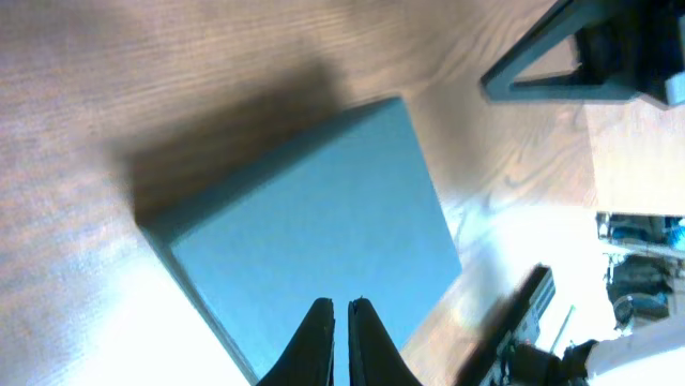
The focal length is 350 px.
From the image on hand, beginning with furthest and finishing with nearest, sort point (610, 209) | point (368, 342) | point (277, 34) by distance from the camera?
point (610, 209) > point (277, 34) > point (368, 342)

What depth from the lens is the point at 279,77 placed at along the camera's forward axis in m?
0.306

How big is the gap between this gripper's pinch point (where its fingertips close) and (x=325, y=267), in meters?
0.143

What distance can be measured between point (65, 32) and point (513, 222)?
598mm

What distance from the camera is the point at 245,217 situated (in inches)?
7.91

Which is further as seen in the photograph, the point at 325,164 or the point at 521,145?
the point at 521,145

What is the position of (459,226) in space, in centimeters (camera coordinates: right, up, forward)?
(15.8, -4.5, 47.8)

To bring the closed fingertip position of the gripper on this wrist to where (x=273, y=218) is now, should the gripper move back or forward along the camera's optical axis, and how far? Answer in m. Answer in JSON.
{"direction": "forward", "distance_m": 0.117}

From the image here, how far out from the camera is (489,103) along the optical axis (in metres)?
0.522

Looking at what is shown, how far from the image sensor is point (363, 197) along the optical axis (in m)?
0.257

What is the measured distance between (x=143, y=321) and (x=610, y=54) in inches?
13.23

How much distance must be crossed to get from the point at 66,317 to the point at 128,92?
5.91 inches

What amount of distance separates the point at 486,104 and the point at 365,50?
9.56 inches

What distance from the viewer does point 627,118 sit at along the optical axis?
0.732 meters

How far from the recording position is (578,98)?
8.09 inches

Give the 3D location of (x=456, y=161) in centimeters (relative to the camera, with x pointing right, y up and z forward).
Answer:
(15.1, 4.4, 47.1)

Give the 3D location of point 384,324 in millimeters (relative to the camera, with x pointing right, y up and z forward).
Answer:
(31, -102, 273)

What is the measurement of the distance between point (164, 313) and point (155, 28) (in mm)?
204

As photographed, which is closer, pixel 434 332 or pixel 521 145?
pixel 434 332

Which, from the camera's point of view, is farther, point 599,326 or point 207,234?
point 599,326

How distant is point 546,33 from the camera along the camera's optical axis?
0.193m

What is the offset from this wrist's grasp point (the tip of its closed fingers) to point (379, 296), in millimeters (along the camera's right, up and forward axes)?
(27, -45, 173)

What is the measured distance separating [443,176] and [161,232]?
1.150 ft

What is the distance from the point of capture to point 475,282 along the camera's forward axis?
50.5cm

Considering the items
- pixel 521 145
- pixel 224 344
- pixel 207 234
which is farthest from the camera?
pixel 521 145

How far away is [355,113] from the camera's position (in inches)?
11.24

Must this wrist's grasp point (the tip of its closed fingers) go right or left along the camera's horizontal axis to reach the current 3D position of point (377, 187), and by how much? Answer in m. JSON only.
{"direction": "right", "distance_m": 0.026}
